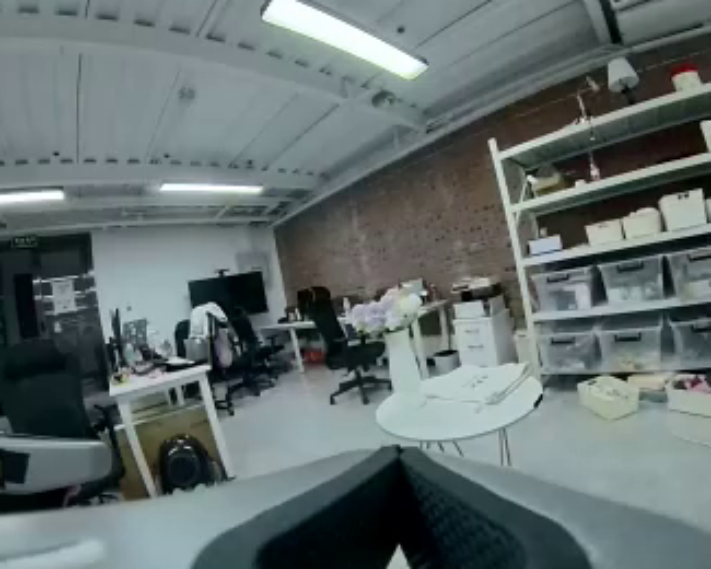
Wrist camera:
Operator: Please report the distance between the lens and point column 353, row 182. Answer in meters. Number only.
Robot: 4.40
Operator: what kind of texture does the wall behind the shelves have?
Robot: it's a reddish-brown brick wall with rows of small bricks.
Operator: Is point column 154, row 73 more in the foreground than point column 663, row 493? Write 1 for yes and 0 for no.
Robot: 0
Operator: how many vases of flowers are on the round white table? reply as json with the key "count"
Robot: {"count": 1}
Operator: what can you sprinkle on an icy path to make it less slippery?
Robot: salt or sand
Operator: Determine the additional camera distance of point column 504, row 287 over the table seen at column 458, row 401. Answer in meters. Number only.
Robot: 2.15
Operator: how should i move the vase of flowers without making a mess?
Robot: grip the vase gently around its body and keep it upright so the flowers don't tip out.
